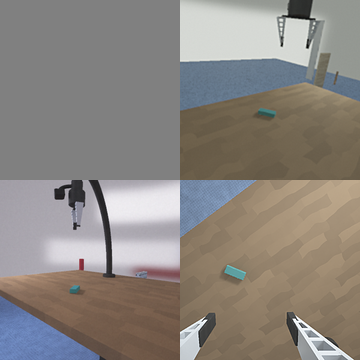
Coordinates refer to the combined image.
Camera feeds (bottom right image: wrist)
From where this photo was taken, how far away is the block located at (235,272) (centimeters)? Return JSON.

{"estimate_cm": 36.6}

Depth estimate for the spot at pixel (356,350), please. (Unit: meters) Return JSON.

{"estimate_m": 0.481}

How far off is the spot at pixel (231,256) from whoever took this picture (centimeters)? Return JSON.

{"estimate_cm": 37.4}

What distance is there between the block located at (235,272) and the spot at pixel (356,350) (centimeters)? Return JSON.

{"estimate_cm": 56.8}

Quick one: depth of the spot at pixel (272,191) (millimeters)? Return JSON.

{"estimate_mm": 364}

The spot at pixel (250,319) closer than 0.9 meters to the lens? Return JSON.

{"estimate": true}

